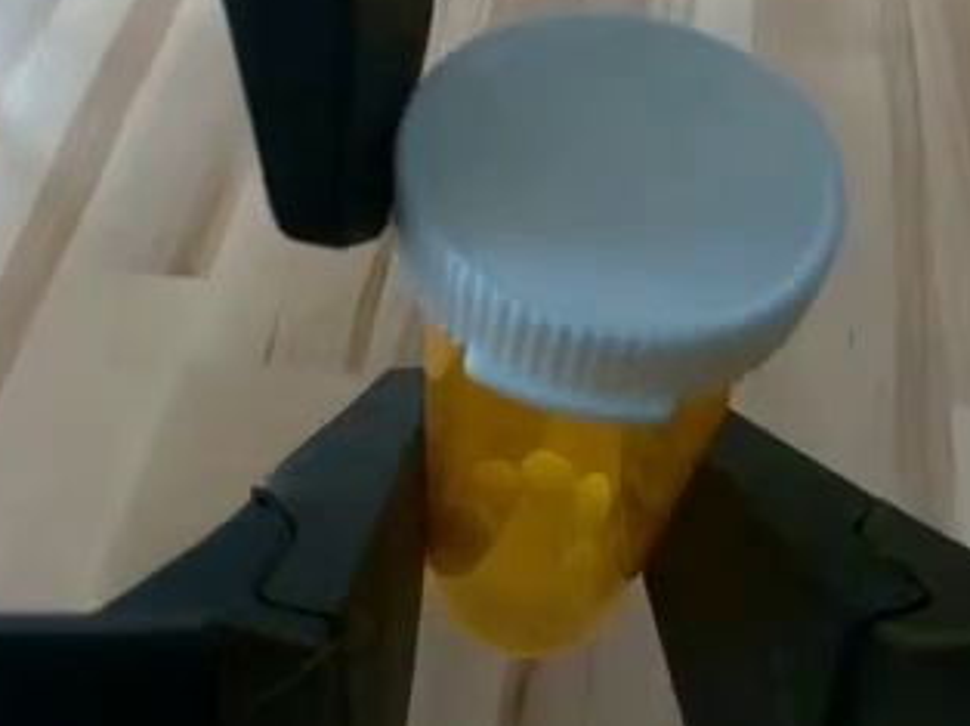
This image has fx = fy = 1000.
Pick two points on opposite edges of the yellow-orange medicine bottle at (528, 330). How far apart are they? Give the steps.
Real span ≈ 4.4 cm
Edge pixels: (427, 491), (712, 39)
Apparent span = √((712 - 427)² + (491 - 39)²) = 534 px
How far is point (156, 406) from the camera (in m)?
0.241
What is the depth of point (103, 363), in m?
0.249
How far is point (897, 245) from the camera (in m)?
0.240
